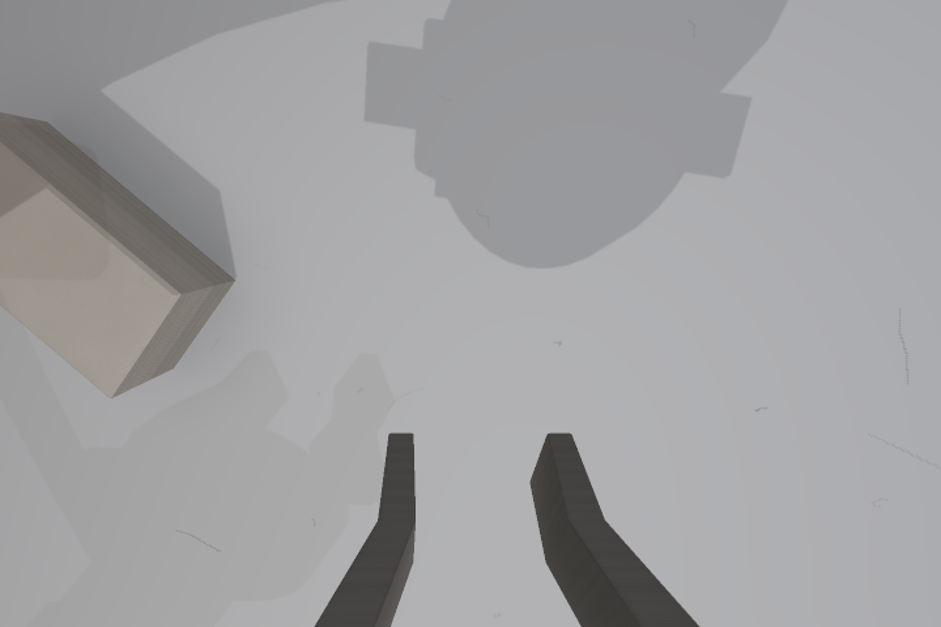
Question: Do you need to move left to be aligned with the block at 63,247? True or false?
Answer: true

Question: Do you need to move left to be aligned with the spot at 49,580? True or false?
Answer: true

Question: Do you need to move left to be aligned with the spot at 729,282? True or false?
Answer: false

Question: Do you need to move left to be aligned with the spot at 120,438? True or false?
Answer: true

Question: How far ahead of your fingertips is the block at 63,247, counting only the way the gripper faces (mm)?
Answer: Measured along the approach axis, the fingertips are short of the block at 63,247 by 85mm.

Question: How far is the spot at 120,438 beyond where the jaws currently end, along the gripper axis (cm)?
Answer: Along where the gripper points, the separation between its tips and the spot at 120,438 is 7.2cm.

